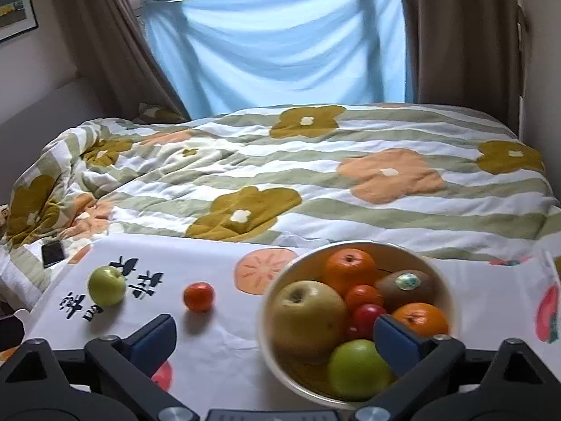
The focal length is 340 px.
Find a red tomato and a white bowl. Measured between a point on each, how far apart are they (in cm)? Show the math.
Red tomato: pixel (199, 294), depth ≈ 37.9 cm
White bowl: pixel (304, 379), depth ≈ 28.9 cm
Gap across the image ≈ 13.1 cm
Depth gap = 37.9 − 28.9 = 9.0 cm
Total distance = √(gap across the image² + depth gap²) = √(13.1² + 9.0²) = 15.9 cm
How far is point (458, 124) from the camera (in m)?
0.995
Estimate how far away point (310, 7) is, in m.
1.267
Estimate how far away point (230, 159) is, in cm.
112.5
